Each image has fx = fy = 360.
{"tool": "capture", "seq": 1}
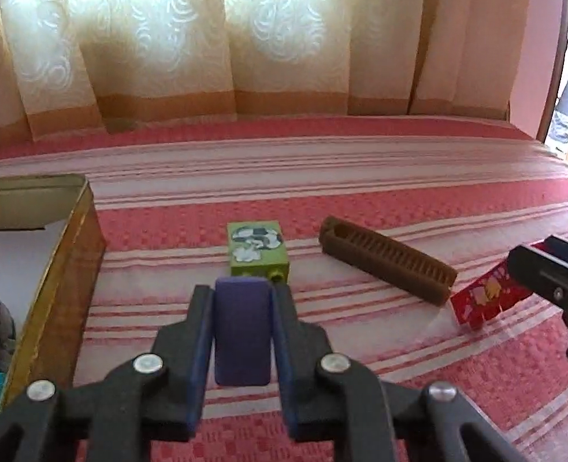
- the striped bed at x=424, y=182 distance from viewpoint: 33 cm.
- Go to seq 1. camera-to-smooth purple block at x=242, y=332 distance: 11 cm.
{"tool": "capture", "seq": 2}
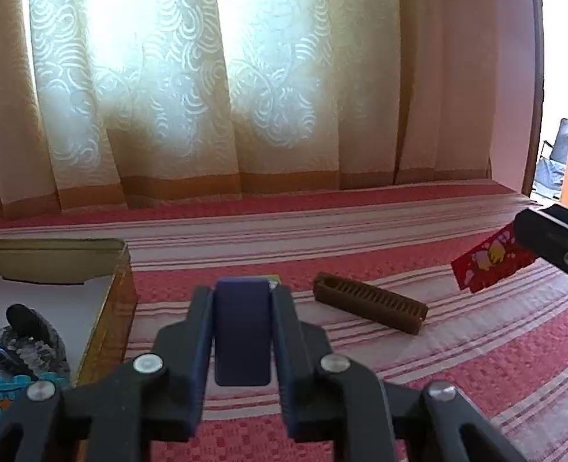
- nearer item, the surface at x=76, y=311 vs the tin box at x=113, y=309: The tin box at x=113, y=309.
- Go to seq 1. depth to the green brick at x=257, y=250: 19 cm.
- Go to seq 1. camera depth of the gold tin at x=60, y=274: 14 cm.
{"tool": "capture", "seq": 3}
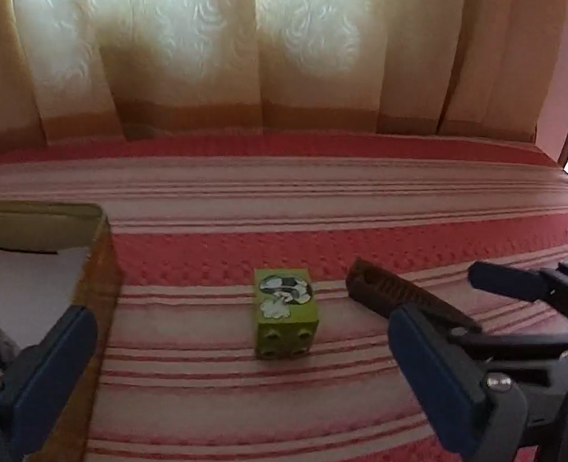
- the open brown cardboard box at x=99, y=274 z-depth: 17 cm.
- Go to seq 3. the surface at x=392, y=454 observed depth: 15 cm.
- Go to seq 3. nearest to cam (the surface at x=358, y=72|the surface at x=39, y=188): The surface at x=39, y=188.
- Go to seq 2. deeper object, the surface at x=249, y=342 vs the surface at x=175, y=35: The surface at x=175, y=35.
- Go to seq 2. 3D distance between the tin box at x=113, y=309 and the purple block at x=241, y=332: 13 cm.
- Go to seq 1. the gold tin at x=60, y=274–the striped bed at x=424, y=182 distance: 32 cm.
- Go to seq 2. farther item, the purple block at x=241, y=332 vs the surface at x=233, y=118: The surface at x=233, y=118.
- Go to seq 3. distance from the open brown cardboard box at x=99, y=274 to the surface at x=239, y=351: 9 cm.
